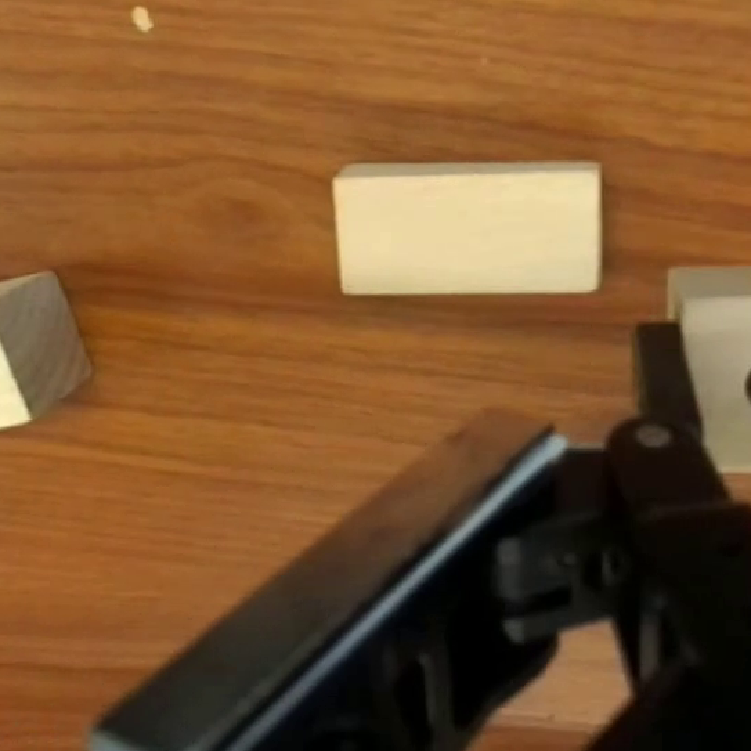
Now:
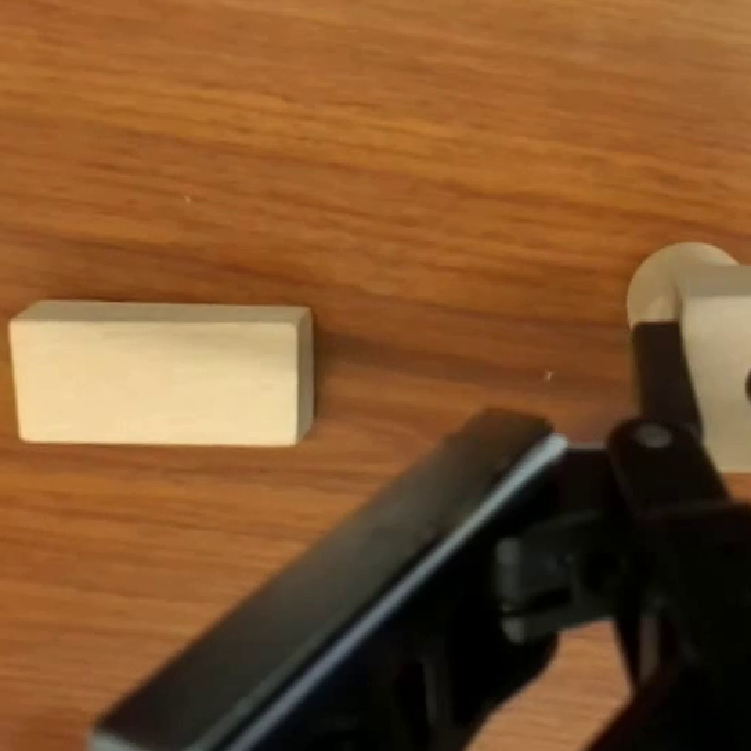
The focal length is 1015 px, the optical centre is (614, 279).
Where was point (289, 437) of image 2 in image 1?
[582, 287]
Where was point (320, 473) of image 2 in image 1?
[604, 326]
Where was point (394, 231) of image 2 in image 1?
[680, 82]
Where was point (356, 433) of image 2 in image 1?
[640, 285]
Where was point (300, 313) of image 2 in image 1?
[591, 168]
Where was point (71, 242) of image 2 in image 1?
[376, 107]
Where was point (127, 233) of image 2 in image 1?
[428, 95]
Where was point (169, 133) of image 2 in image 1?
out of view
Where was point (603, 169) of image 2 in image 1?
out of view
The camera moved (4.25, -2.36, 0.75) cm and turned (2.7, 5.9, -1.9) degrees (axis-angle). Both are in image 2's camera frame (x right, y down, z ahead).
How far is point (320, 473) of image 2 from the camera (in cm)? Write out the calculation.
Same point in image 1: (604, 326)
Lens distortion: small
With the camera's turn undone = (604, 326) rotated by (-2.7, -5.9, 1.9) degrees = (496, 372)
Disparity in x = 496 − 320 = 176 px
Pixels from centre = 496 − 614 = -118 px
Depth = (focal length × move right − pixels from centre × move ahead) ÷ disparity = (1015 × 4.25 − (-118) × 0.75) ÷ 176 = (4313.75 − (-88.5)) ÷ 176 = 4402.25 ÷ 176 = 25.0 cm
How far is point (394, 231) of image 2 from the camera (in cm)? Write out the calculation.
Same point in image 1: (680, 82)
Lens distortion: small
With the camera's turn undone = (680, 82) rotated by (-2.7, -5.9, 1.9) degrees = (581, 132)
Disparity in x = 581 − 394 = 187 px
Pixels from centre = 581 − 614 = -33 px
Depth = (focal length × move right − pixels from centre × move ahead) ÷ disparity = (1015 × 4.25 − (-33) × 0.75) ÷ 187 = (4313.75 − (-24.75)) ÷ 187 = 4338.5 ÷ 187 = 23.2 cm
